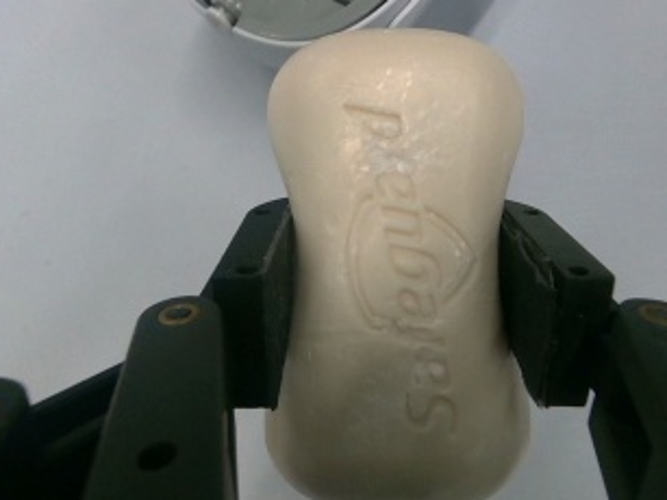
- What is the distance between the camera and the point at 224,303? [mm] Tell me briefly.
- The distance between the lens and the point at 224,303 is 76 millimeters.
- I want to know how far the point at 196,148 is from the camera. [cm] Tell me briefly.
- The distance between the lens and the point at 196,148 is 19.3 centimeters.
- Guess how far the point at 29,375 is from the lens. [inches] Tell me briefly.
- The camera is separated from the point at 29,375 by 7.4 inches.
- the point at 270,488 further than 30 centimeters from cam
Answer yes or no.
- No.
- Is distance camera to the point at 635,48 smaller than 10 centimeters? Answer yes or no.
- No.
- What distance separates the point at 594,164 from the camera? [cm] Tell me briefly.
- In camera coordinates, the point at 594,164 has a depth of 18.0 centimeters.
